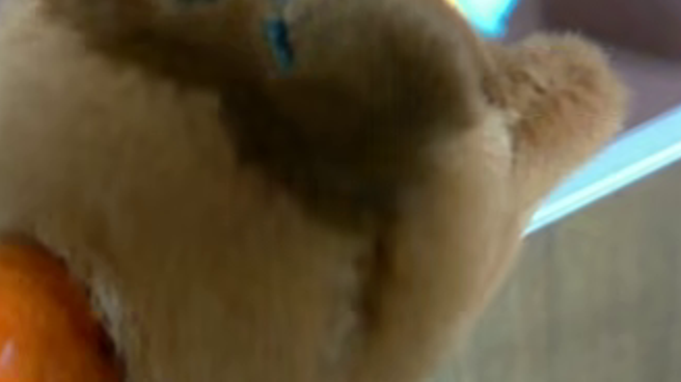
the spot at (499,345) z distance from camera = 316 millimetres
distance from camera to the spot at (102,216) = 66 millimetres
the spot at (638,117) z distance from camera = 184 millimetres
deeper object, the spot at (297,55) vs the spot at (474,362) = The spot at (474,362)
shallower of the spot at (177,378) and the spot at (636,52) = The spot at (177,378)
distance the spot at (638,117) to the spot at (102,216) = 155 millimetres
